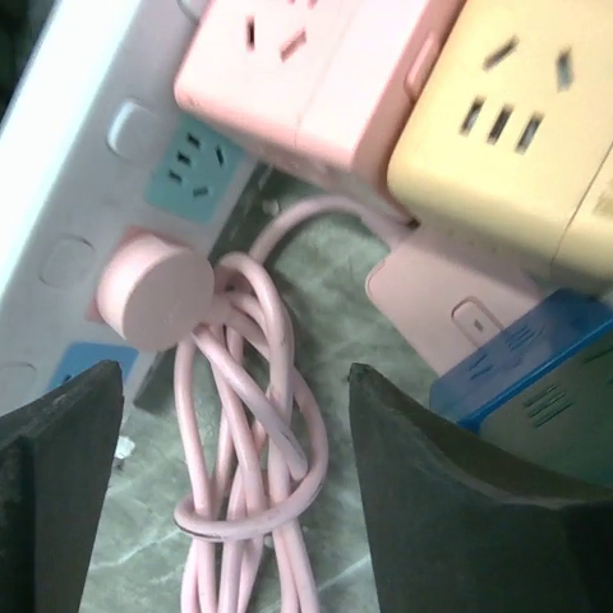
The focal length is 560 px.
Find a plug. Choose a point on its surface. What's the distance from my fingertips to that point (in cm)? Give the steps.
Where the fingertips would meet: pixel (233, 373), depth: about 14.9 cm
Plug: pixel (303, 73), depth: about 13.6 cm
Ahead = object depth - fingertip depth = 13.6 - 14.9 = -1.3 cm
Right of the fingertips: about 1.8 cm
Down from the fingertips: about -7.5 cm
Straight-line distance = sqrt(ahead^2 + right^2 + down^2) = sqrt((-1.3)^2 + 1.8^2 + (-7.5)^2) = 7.8 cm
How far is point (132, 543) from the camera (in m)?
0.25
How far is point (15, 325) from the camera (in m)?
0.16
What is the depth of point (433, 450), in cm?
8.6
